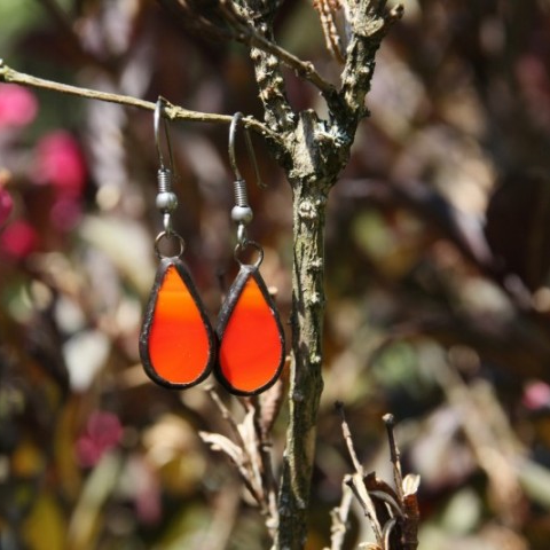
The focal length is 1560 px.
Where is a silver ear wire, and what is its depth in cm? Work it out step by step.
Location: (164, 172)
Edges: (159, 97), (169, 234)
Apparent size = √((169 − 159)² + (234 − 97)²) = 137 px
True size ≈ 2.0 cm
Depth = focal length × true size / apparent size = 1560 × 2.0 / 137 = 22.8 cm
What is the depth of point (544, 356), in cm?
33.3
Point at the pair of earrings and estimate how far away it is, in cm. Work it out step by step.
Location: (183, 311)
Edges: (160, 100), (229, 391)
Apparent size = √((229 − 160)² + (391 − 100)²) = 299 px
True size ≈ 4.3 cm
Depth = focal length × true size / apparent size = 1560 × 4.3 / 299 = 22.4 cm
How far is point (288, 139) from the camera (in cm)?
21.7
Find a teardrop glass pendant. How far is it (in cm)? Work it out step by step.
Location: (249, 336)
Edges: (249, 394), (250, 266)
Apparent size = √((250 − 249)² + (394 − 266)²) = 128 px
True size ≈ 1.8 cm
Depth = focal length × true size / apparent size = 1560 × 1.8 / 128 = 21.9 cm
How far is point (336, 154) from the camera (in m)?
0.215
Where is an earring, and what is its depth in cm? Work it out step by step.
Location: (173, 298)
Edges: (159, 99), (180, 387)
Apparent size = √((180 − 159)² + (387 − 99)²) = 289 px
True size ≈ 4.1 cm
Depth = focal length × true size / apparent size = 1560 × 4.1 / 289 = 22.1 cm
